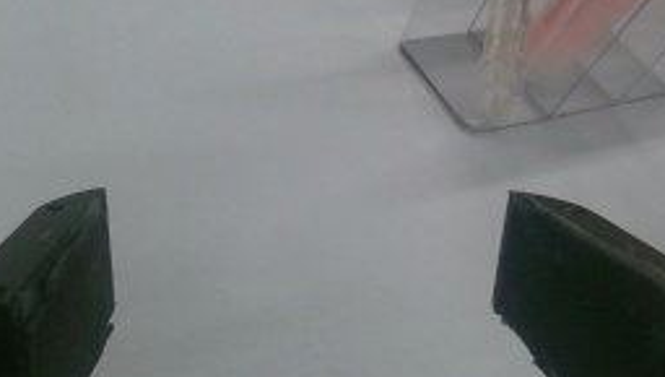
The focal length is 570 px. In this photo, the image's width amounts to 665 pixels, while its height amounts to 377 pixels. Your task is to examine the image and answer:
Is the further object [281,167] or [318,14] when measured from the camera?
[318,14]

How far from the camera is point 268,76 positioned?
0.737 feet

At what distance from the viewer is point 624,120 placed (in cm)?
27.2

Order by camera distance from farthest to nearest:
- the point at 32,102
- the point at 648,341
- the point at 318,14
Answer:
1. the point at 318,14
2. the point at 32,102
3. the point at 648,341

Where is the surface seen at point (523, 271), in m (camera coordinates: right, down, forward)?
(0.031, 0.014, 0.098)

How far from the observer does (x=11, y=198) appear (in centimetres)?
15.6

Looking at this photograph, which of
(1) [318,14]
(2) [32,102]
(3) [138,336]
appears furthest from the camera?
(1) [318,14]

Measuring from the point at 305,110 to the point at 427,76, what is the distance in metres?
0.062

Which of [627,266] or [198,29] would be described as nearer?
[627,266]

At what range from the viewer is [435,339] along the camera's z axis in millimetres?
170

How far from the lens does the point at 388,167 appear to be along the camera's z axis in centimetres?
21.0

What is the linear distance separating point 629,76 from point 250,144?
0.165 m

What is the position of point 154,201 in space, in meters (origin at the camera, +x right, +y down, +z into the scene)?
(-0.056, 0.004, 0.171)

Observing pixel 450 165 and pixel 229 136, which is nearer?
pixel 229 136

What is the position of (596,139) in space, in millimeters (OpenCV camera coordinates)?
(109, -20, 258)

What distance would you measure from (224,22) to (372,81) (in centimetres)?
6.7

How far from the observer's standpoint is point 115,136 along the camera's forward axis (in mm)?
183

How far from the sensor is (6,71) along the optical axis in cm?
18.7

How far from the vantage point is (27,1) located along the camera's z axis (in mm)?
214

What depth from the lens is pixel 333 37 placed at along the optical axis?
25.4cm

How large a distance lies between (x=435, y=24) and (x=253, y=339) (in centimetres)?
15.4

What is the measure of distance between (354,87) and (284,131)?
0.043 metres

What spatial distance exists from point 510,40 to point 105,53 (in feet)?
0.491
